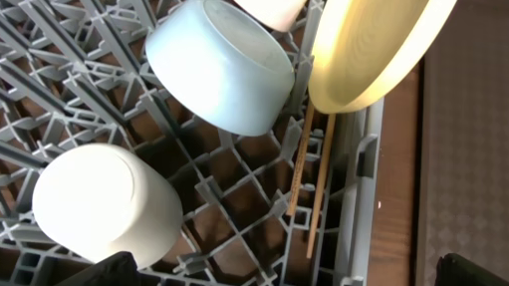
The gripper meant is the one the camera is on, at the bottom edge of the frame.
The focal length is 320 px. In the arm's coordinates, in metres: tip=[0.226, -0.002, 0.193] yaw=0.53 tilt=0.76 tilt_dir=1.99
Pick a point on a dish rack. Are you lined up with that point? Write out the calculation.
Dish rack: at (356, 207)
Where the gripper would land if it went straight down: (258, 262)
Error right in the image ≈ 0.062 m
Error up in the image ≈ 0.037 m
Image right, in the arm's axes = (cos(yaw), sin(yaw)) = (cos(0.53), sin(0.53)) = (0.863, 0.506)
Image up, in the arm's axes = (-sin(yaw), cos(yaw)) = (-0.506, 0.863)
Move = error right * image right + error up * image up = 0.062 * (0.863, 0.506) + 0.037 * (-0.506, 0.863) = (0.035, 0.063) m
Target = tip + move = (0.226, -0.002) + (0.035, 0.063) = (0.261, 0.061) m
Distance to move = sqrt(0.035^2 + 0.063^2) = 0.072 m
Lined up (within 0.02 m)? 0.072 >= 0.02, so no
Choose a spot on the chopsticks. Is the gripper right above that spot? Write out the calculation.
Chopsticks: at (319, 193)
Where the gripper would land if it went straight down: (258, 262)
Error right in the image ≈ 0.052 m
Error up in the image ≈ 0.059 m
Image right, in the arm's axes = (cos(yaw), sin(yaw)) = (cos(0.53), sin(0.53)) = (0.863, 0.506)
Image up, in the arm's axes = (-sin(yaw), cos(yaw)) = (-0.506, 0.863)
Move = error right * image right + error up * image up = 0.052 * (0.863, 0.506) + 0.059 * (-0.506, 0.863) = (0.015, 0.077) m
Target = tip + move = (0.226, -0.002) + (0.015, 0.077) = (0.241, 0.075) m
Distance to move = sqrt(0.015^2 + 0.077^2) = 0.078 m
Lined up (within 0.02 m)? 0.078 >= 0.02, so no
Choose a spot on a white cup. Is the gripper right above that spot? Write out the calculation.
White cup: at (108, 212)
Where the gripper would land if it went straight down: (258, 262)
Error right in the image ≈ -0.086 m
Error up in the image ≈ 0.026 m
Image right, in the arm's axes = (cos(yaw), sin(yaw)) = (cos(0.53), sin(0.53)) = (0.863, 0.506)
Image up, in the arm's axes = (-sin(yaw), cos(yaw)) = (-0.506, 0.863)
Move = error right * image right + error up * image up = -0.086 * (0.863, 0.506) + 0.026 * (-0.506, 0.863) = (-0.087, -0.021) m
Target = tip + move = (0.226, -0.002) + (-0.087, -0.021) = (0.139, -0.023) m
Distance to move = sqrt((-0.087)^2 + (-0.021)^2) = 0.089 m
Lined up (within 0.02 m)? 0.089 >= 0.02, so no
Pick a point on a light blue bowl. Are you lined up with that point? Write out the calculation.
Light blue bowl: at (223, 63)
Where the gripper would land if it went straight down: (258, 262)
Error right in the image ≈ -0.031 m
Error up in the image ≈ 0.124 m
Image right, in the arm's axes = (cos(yaw), sin(yaw)) = (cos(0.53), sin(0.53)) = (0.863, 0.506)
Image up, in the arm's axes = (-sin(yaw), cos(yaw)) = (-0.506, 0.863)
Move = error right * image right + error up * image up = -0.031 * (0.863, 0.506) + 0.124 * (-0.506, 0.863) = (-0.089, 0.091) m
Target = tip + move = (0.226, -0.002) + (-0.089, 0.091) = (0.137, 0.089) m
Distance to move = sqrt((-0.089)^2 + 0.091^2) = 0.127 m
Lined up (within 0.02 m)? 0.127 >= 0.02, so no
